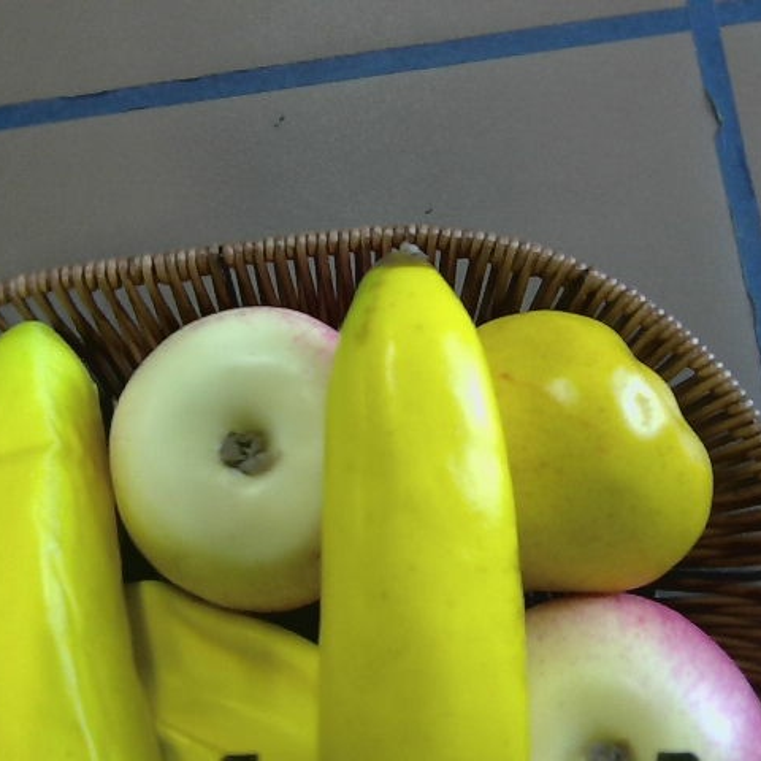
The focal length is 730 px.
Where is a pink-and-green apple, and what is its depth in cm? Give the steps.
Location: (217, 427)
Opposite edges: (208, 600), (228, 309)
Apparent size = √((228 − 208)² + (600 − 309)²) = 292 px
Real size ≈ 7.3 cm
Depth = focal length × real size ÷ apparent size = 730 × 7.3 ÷ 292 = 18.2 cm
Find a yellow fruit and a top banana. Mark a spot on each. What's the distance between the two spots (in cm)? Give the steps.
Yellow fruit: at (612, 474), depth ≈ 16.6 cm
Top banana: at (422, 590), depth ≈ 13.2 cm
Difference across the image ≈ 4.8 cm
Depth difference = 16.6 − 13.2 = 3.4 cm
Straight-line distance = √(difference across the image² + depth difference²) = √(4.8² + 3.4²) = 5.9 cm
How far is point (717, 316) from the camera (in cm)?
25.2
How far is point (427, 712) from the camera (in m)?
0.128
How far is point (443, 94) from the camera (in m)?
0.268
